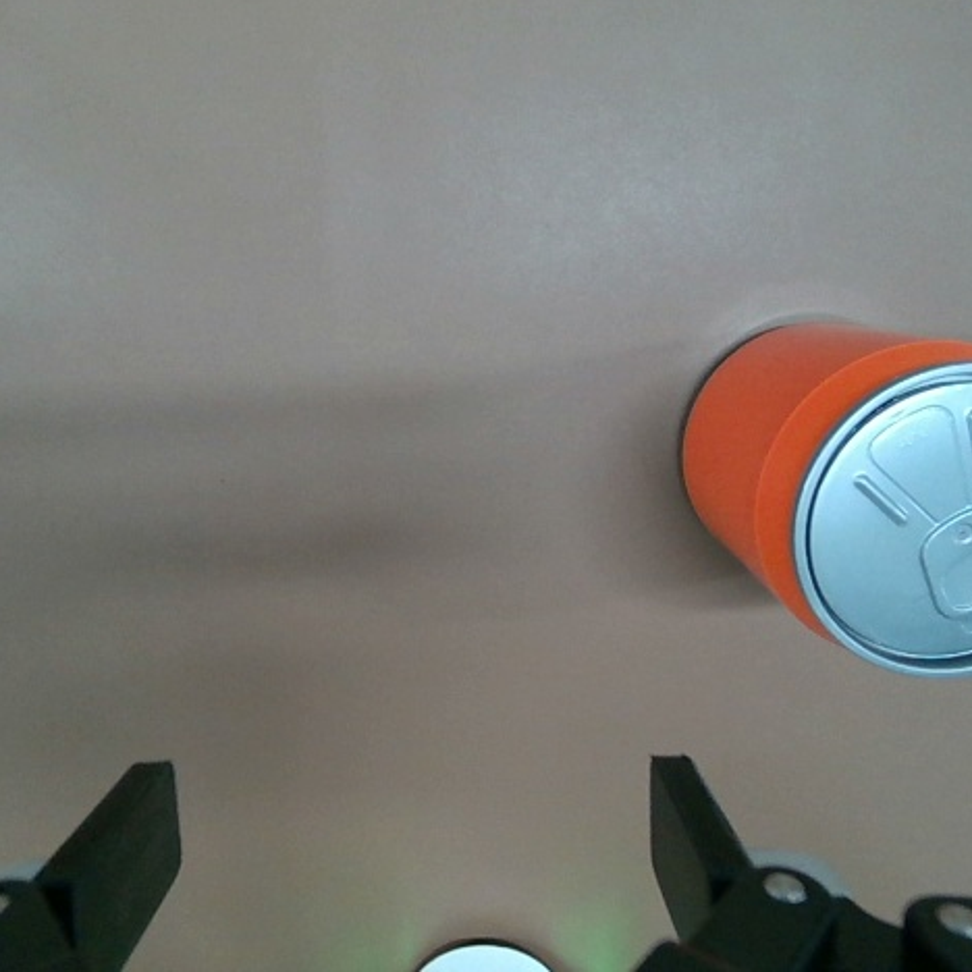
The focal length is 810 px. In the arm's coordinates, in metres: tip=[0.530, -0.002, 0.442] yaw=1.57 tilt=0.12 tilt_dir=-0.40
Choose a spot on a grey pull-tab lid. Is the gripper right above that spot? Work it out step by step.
Grey pull-tab lid: at (958, 514)
Going straight down, the gripper lands at: (475, 424)
Error right in the picture ≈ 0.247 m
Error up in the picture ≈ -0.015 m
Picture right, in the arm's axes = (cos(yaw), sin(yaw)) = (cos(1.57), sin(1.57)) = (0.001, 1.000)
Picture up, in the arm's axes = (-sin(yaw), cos(yaw)) = (-1.000, 0.001)
Move = error right × picture right + error up × picture up = 0.247 × (0.001, 1.000) + (-0.015) × (-1.000, 0.001) = (0.015, 0.247) m
New position = tip + move = (0.530, -0.002) + (0.015, 0.247) = (0.545, 0.245) m
Length of the move = √(0.015² + 0.247²) = 0.247 m
Lined up (within 0.02 m)? 0.247 ≥ 0.02, so no
